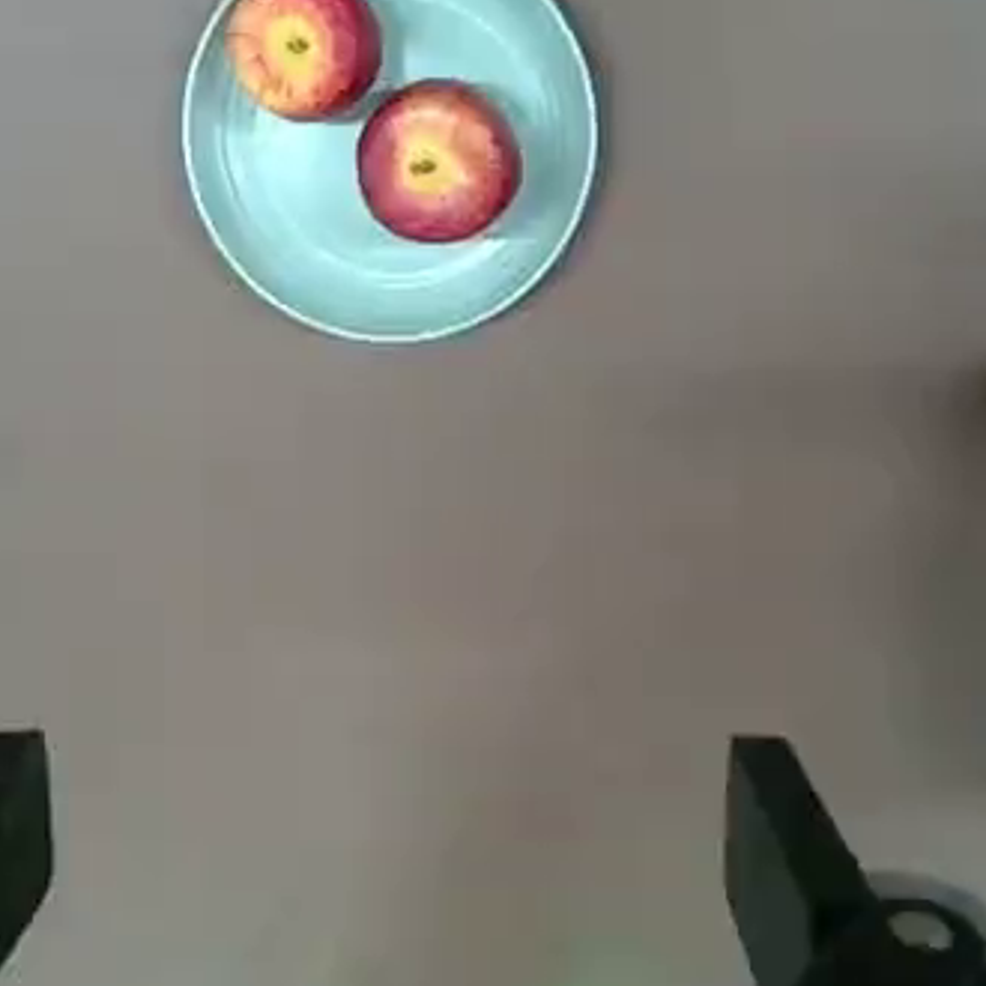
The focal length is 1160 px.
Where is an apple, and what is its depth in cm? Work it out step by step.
Position in the image: (440, 168)
Edge pixels: (400, 90), (472, 234)
Apparent size = sqrt((472 - 400)^2 + (234 - 90)^2) = 161 px
Actual size: about 7.1 cm
Distance = focal length * actual size / apparent size = 1160 * 7.1 / 161 = 51.2 cm
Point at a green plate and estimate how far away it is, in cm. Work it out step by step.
Position in the image: (461, 16)
Edge pixels: (183, 131), (596, 131)
Apparent size = 596 - 183 = 413 px
Actual size: about 20.0 cm
Distance = focal length * actual size / apparent size = 1160 * 20.0 / 413 = 56.2 cm
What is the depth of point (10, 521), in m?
0.65
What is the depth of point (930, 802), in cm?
63.4
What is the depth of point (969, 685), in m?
0.62
